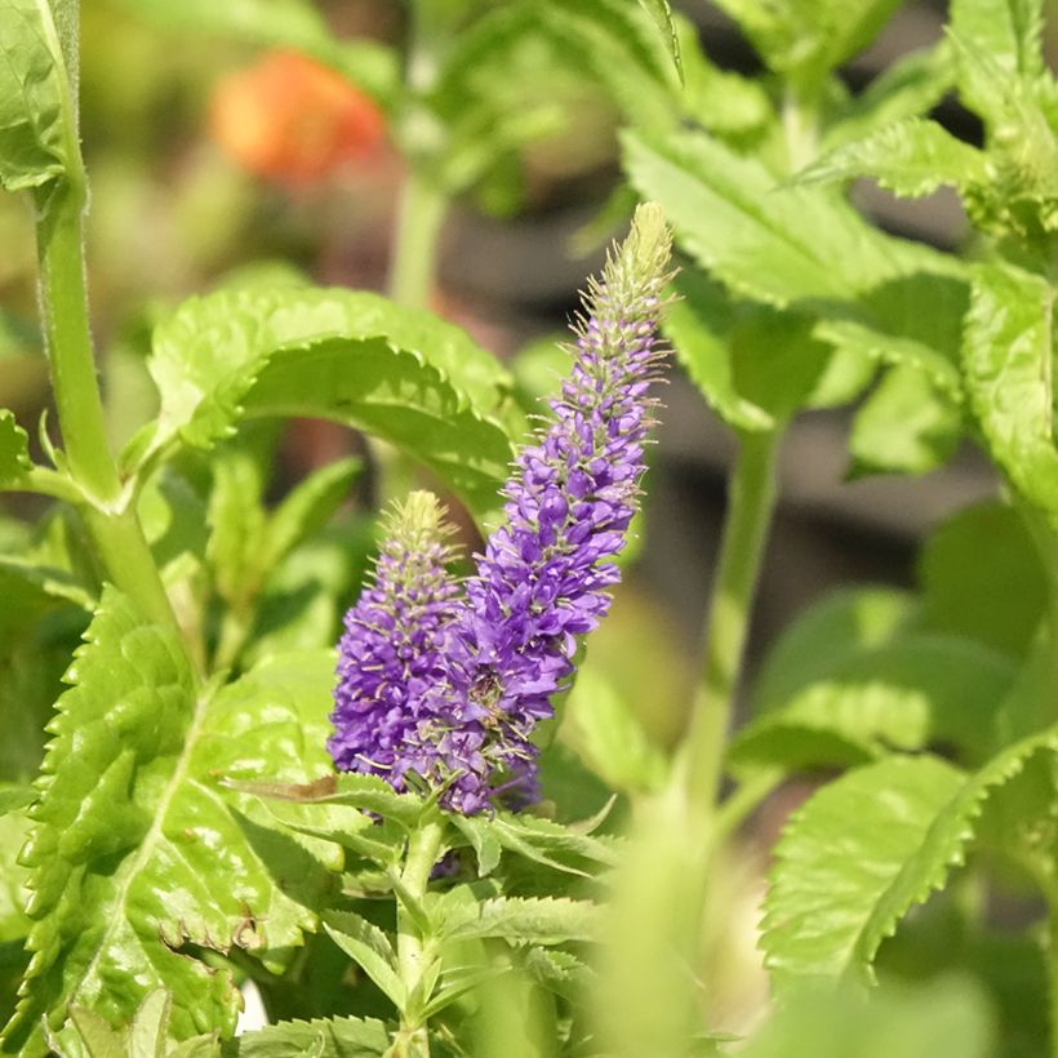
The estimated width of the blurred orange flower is 5.4 centimeters.
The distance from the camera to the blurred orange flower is 76.9 centimeters.
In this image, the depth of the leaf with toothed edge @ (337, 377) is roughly 35.7 centimeters.
